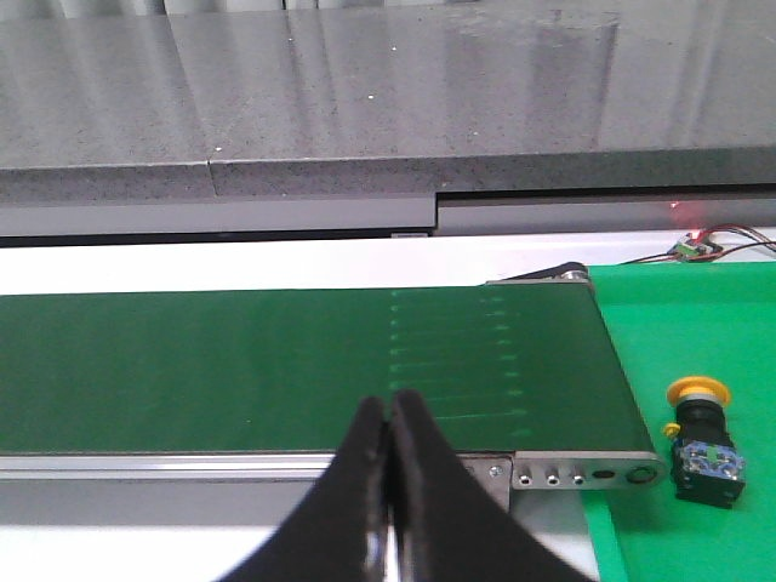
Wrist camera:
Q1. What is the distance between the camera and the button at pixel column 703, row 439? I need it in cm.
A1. Relative to the camera, the button at pixel column 703, row 439 sits at a depth of 36.7 cm.

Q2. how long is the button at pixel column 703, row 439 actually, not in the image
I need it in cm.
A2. Taking its longest dimension, the button at pixel column 703, row 439 measures about 8.2 cm.

